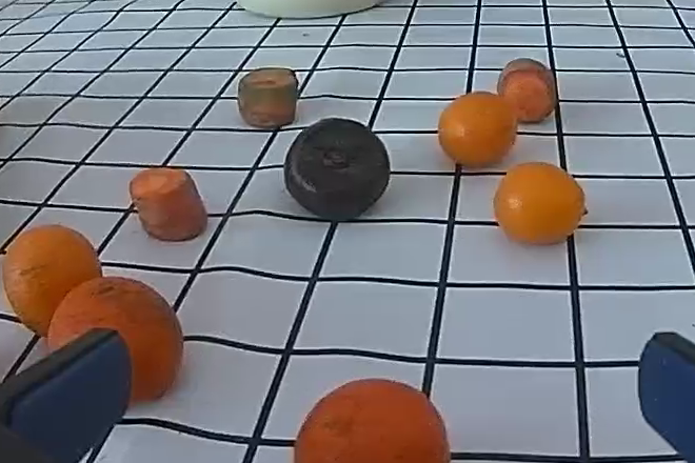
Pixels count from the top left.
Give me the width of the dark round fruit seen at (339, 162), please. 4.2cm.
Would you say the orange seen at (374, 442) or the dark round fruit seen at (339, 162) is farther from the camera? The dark round fruit.
